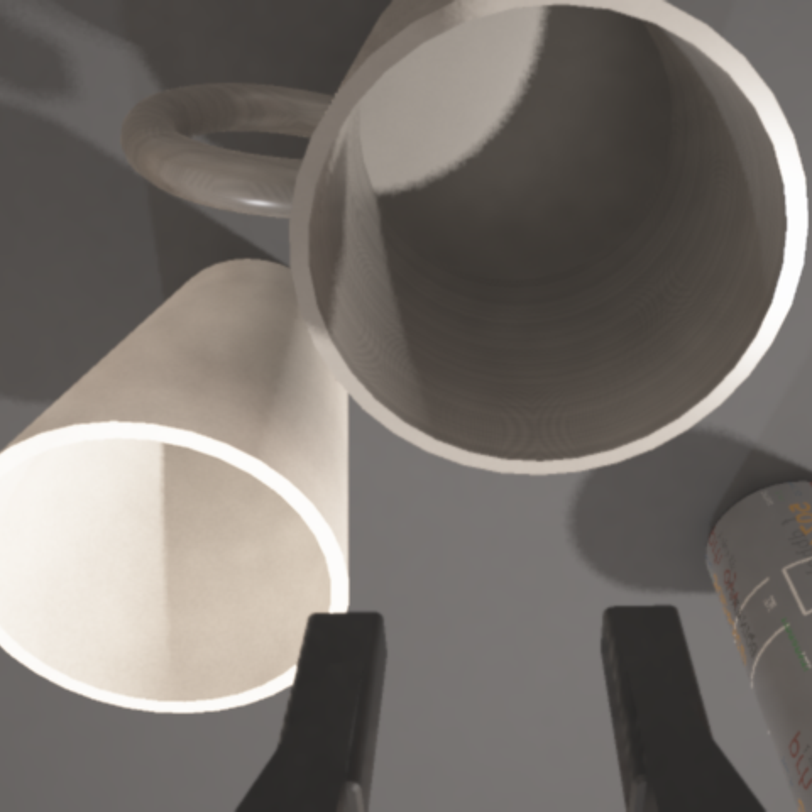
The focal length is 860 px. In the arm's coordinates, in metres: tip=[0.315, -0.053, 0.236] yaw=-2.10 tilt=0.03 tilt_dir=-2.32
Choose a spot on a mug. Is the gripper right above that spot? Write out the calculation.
Mug: at (518, 220)
Where the gripper would land: (473, 255)
Offset right in the picture ≈ 0.012 m
Offset up in the picture ≈ 0.009 m
Picture right, in the arm's axes = (cos(yaw), sin(yaw)) = (cos(-2.10), sin(-2.10)) = (-0.505, -0.863)
Picture up, in the arm's axes = (-sin(yaw), cos(yaw)) = (0.863, -0.505)
Move = offset right × picture right + offset up × picture up = 0.012 × (-0.505, -0.863) + 0.009 × (0.863, -0.505) = (0.002, -0.015) m
New position = tip + move = (0.315, -0.053) + (0.002, -0.015) = (0.317, -0.068) m
Distance to move = √(0.002² + (-0.015)²) = 0.015 m
Lined up (within 0.02 m)? 0.015 < 0.02, so yes
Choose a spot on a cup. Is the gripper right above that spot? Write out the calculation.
Cup: at (164, 523)
Where the gripper would land: (473, 255)
Offset right in the picture ≈ -0.077 m
Offset up in the picture ≈ -0.049 m
Picture right, in the arm's axes = (cos(yaw), sin(yaw)) = (cos(-2.10), sin(-2.10)) = (-0.505, -0.863)
Picture up, in the arm's axes = (-sin(yaw), cos(yaw)) = (0.863, -0.505)
Move = offset right × picture right + offset up × picture up = -0.077 × (-0.505, -0.863) + (-0.049) × (0.863, -0.505) = (-0.003, 0.091) m
New position = tip + move = (0.315, -0.053) + (-0.003, 0.091) = (0.312, 0.038) m
Distance to move = √((-0.003)² + 0.091²) = 0.091 m
Lined up (within 0.02 m)? 0.091 ≥ 0.02, so no
